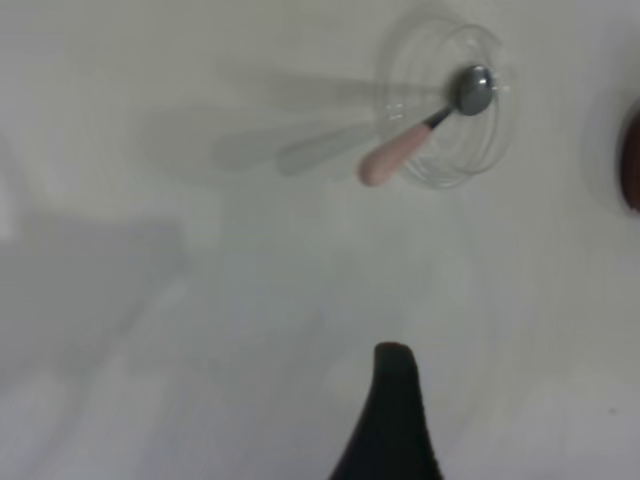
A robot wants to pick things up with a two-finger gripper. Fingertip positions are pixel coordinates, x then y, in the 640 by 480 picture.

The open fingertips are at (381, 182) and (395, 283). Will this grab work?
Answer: No

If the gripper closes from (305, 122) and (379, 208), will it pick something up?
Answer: Yes

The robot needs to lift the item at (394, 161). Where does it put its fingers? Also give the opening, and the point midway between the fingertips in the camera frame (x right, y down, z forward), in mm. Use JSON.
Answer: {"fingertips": [[367, 108], [386, 189]], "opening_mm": 38, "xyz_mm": [23, -45, 282]}

